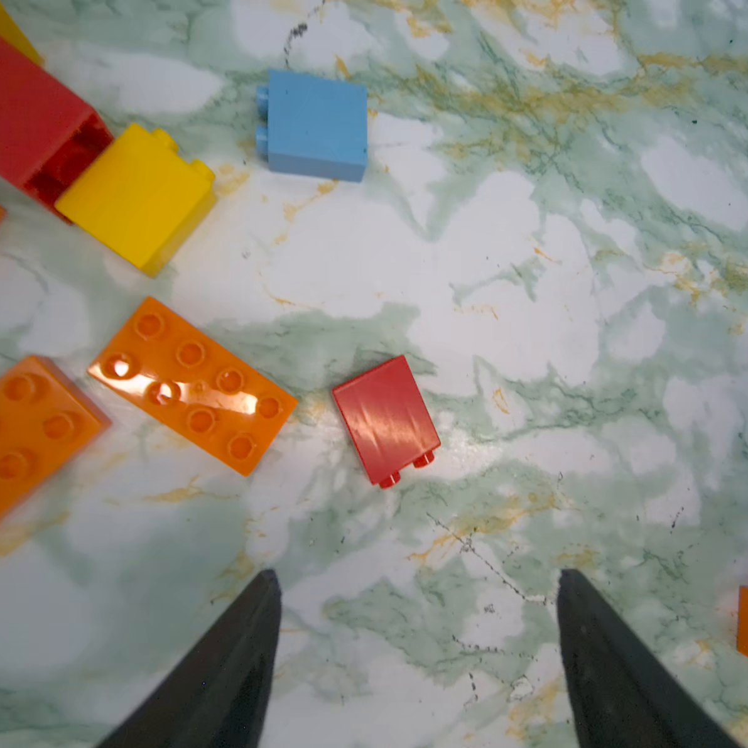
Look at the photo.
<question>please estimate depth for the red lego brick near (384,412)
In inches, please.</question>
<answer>about 6.6 inches</answer>
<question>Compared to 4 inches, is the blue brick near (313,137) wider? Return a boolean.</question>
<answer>false</answer>
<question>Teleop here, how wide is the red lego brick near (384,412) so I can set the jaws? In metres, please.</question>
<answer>about 0.032 metres</answer>
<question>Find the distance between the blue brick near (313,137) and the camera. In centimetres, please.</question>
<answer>about 16.5 centimetres</answer>
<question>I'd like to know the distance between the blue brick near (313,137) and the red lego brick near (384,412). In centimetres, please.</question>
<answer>about 10.5 centimetres</answer>
